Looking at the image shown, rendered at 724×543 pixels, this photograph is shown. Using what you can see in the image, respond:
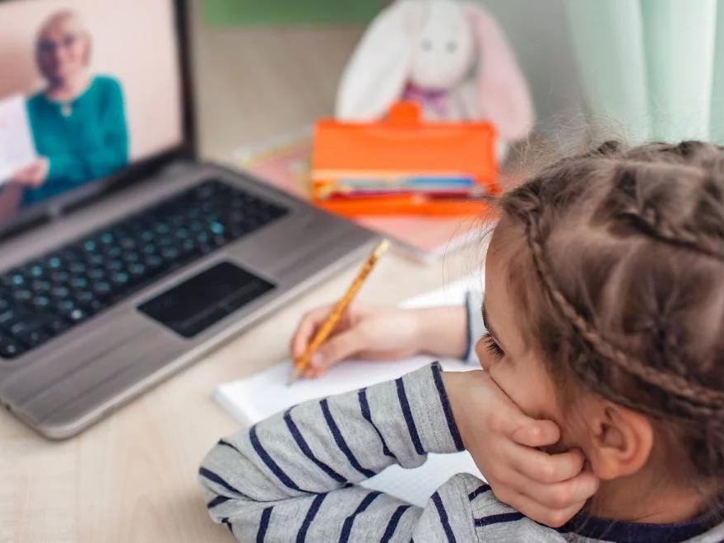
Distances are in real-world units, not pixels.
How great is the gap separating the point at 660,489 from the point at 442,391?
132 mm

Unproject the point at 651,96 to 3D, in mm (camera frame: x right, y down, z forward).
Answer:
(235, -142, 752)

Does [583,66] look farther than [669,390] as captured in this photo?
Yes

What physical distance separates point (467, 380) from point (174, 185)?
0.47 meters

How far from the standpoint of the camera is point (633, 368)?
0.40m

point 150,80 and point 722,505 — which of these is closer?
point 722,505

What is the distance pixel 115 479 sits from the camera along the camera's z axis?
58cm

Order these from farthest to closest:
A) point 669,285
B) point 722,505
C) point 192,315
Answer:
point 192,315 → point 722,505 → point 669,285

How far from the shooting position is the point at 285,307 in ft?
2.48

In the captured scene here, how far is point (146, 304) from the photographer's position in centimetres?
72

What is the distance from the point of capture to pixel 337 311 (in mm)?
684

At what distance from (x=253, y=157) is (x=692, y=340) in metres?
0.68

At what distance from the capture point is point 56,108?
0.81 meters

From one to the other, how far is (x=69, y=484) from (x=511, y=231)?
0.32 meters

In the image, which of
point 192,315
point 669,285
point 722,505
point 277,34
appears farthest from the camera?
point 277,34

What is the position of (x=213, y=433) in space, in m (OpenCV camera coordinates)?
(-0.10, 0.11, 0.63)

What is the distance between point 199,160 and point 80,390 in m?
0.38

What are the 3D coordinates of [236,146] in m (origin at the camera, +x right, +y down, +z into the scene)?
(-0.14, -0.14, 1.03)

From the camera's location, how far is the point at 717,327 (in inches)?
15.2

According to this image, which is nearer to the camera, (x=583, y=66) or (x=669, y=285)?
(x=669, y=285)

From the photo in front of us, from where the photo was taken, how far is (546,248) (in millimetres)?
426

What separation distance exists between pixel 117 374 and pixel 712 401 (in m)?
0.41

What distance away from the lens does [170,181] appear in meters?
0.90
